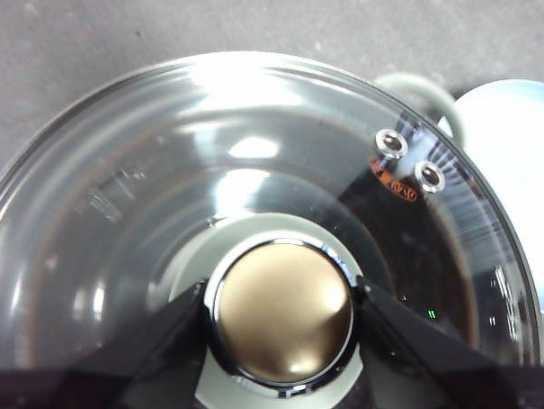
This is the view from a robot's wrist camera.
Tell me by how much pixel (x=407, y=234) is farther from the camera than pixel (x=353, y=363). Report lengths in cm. Roughly 5.6 cm.
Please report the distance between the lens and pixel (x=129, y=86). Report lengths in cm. Maybe 16.6 cm.
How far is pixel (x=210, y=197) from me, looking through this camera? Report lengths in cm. It's 17.7 cm away.
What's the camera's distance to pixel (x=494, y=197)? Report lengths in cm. 17.0 cm from the camera.
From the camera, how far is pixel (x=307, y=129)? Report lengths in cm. Approximately 17.8 cm.
